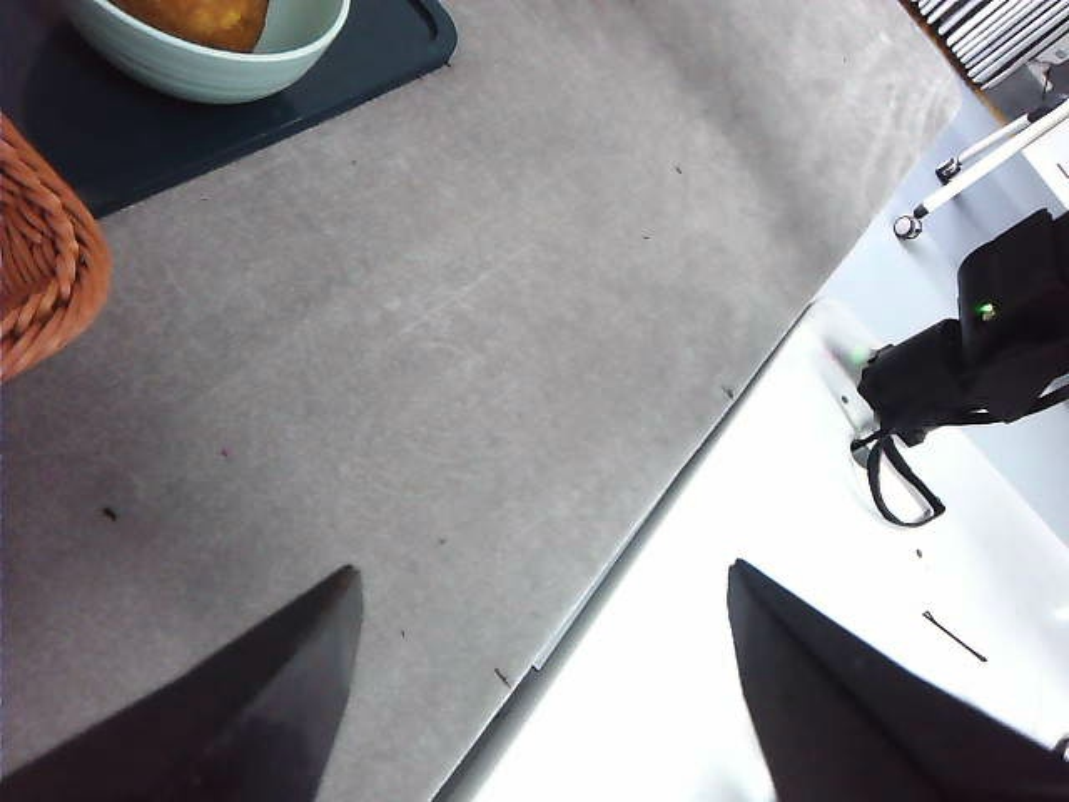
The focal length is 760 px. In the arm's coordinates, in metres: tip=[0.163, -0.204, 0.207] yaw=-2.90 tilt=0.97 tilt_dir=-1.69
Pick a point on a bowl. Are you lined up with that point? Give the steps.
Bowl: pixel (179, 67)
Where the gripper would land if lowered straight down: (312, 725)
Gap right in the picture ≈ -0.097 m
Gap up in the picture ≈ 0.227 m
Picture right, in the arm's axes = (cos(yaw), sin(yaw)) = (cos(-2.90), sin(-2.90)) = (-0.971, -0.239)
Picture up, in the arm's axes = (-sin(yaw), cos(yaw)) = (0.239, -0.971)
Move = gap right × picture right + gap up × picture up = -0.097 × (-0.971, -0.239) + 0.227 × (0.239, -0.971) = (0.148, -0.197) m
Goal = tip + move = (0.163, -0.204) + (0.148, -0.197) = (0.311, -0.401) m
Distance to move = √(0.148² + (-0.197)²) = 0.246 m
Lined up (within 0.02 m)? 0.246 ≥ 0.02, so no
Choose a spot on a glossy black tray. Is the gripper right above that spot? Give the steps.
Glossy black tray: pixel (121, 141)
Where the gripper would land if lowered straight down: (312, 725)
Gap right in the picture ≈ -0.113 m
Gap up in the picture ≈ 0.214 m
Picture right, in the arm's axes = (cos(yaw), sin(yaw)) = (cos(-2.90), sin(-2.90)) = (-0.971, -0.239)
Picture up, in the arm's axes = (-sin(yaw), cos(yaw)) = (0.239, -0.971)
Move = gap right × picture right + gap up × picture up = -0.113 × (-0.971, -0.239) + 0.214 × (0.239, -0.971) = (0.161, -0.181) m
Goal = tip + move = (0.163, -0.204) + (0.161, -0.181) = (0.324, -0.385) m
Distance to move = √(0.161² + (-0.181)²) = 0.242 m
Lined up (within 0.02 m)? 0.242 ≥ 0.02, so no
